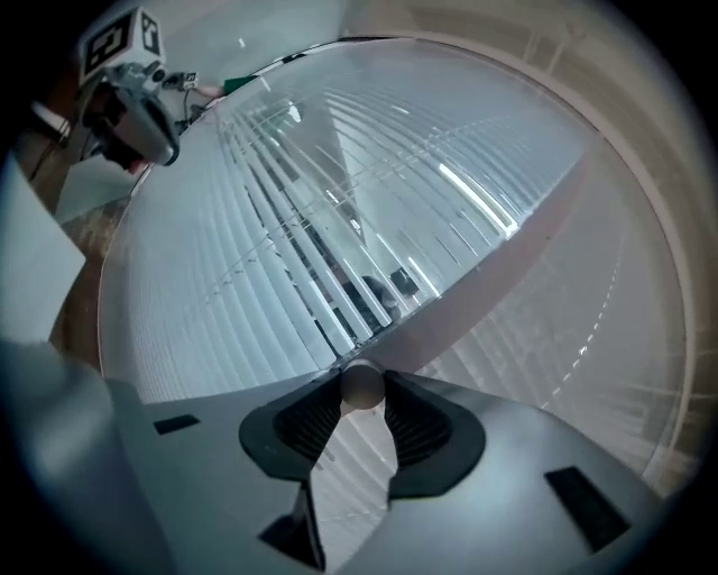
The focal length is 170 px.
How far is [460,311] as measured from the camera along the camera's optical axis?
122 millimetres

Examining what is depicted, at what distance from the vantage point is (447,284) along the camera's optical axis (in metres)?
0.137

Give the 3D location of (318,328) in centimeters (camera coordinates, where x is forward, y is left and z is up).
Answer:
(14.0, 3.6, -3.6)

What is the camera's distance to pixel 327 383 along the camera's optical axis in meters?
0.092

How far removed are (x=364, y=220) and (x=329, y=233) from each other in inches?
1.46

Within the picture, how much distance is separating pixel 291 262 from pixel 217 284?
0.107 meters

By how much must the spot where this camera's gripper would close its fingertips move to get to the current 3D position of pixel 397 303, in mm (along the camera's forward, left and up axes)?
(32, -38, 38)

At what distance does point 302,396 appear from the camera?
0.069 meters

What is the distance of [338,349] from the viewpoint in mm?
132

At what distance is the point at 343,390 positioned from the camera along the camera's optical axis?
0.103m

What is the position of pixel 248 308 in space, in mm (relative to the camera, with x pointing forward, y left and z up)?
(156, 116, -23)

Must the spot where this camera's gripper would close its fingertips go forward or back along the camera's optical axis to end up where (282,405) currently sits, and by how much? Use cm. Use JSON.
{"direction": "back", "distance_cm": 4.8}

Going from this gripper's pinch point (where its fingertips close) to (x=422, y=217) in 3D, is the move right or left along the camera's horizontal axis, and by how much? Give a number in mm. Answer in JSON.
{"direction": "right", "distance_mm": 69}

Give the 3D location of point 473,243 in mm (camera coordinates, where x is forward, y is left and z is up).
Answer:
(142, -109, 41)

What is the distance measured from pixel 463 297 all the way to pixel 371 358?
88 millimetres

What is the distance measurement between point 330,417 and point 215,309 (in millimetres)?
175

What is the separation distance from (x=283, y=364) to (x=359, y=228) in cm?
14.7

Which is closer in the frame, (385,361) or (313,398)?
(313,398)

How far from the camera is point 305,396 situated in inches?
2.77

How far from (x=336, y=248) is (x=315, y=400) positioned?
12.6cm

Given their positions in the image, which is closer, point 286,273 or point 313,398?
point 313,398

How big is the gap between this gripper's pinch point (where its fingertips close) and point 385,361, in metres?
0.029

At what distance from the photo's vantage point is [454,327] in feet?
0.393

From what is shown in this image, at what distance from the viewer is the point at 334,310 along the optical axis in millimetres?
141
